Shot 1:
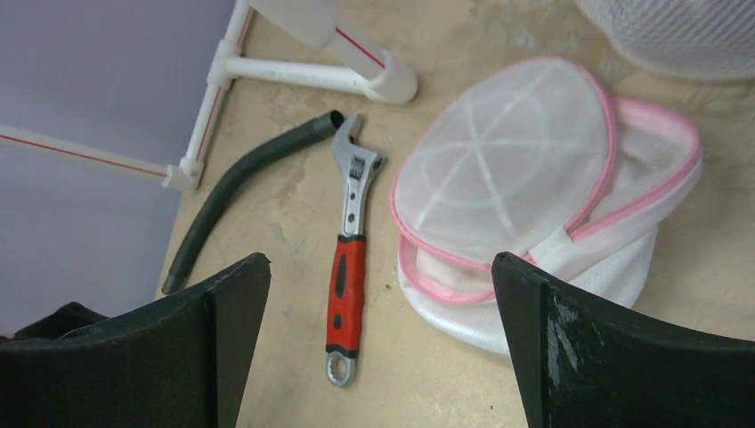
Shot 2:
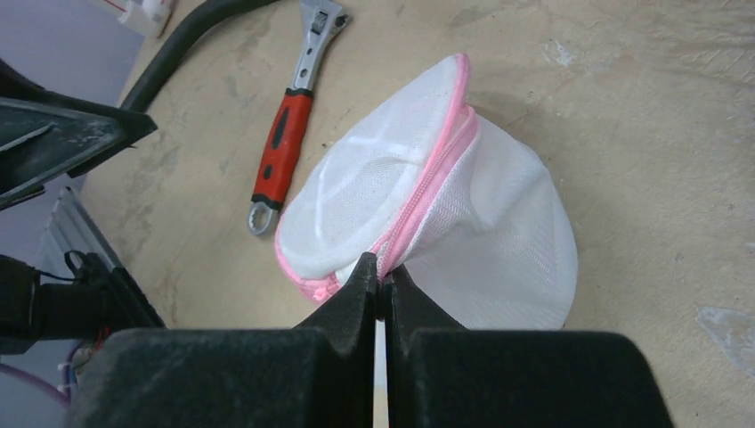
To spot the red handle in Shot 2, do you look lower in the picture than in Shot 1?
no
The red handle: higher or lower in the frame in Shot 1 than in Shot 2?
lower
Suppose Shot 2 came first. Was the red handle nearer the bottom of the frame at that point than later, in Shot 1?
no
